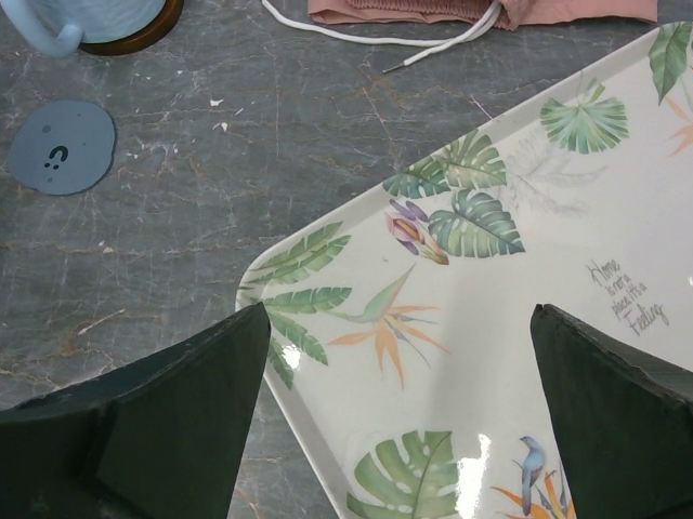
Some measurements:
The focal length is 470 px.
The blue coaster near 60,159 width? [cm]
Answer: approx. 8.0 cm
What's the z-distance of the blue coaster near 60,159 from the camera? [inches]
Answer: approx. 14.3 in
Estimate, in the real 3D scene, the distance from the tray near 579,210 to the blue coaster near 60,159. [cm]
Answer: approx. 40.1 cm
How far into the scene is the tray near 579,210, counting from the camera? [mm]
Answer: approx. 343 mm
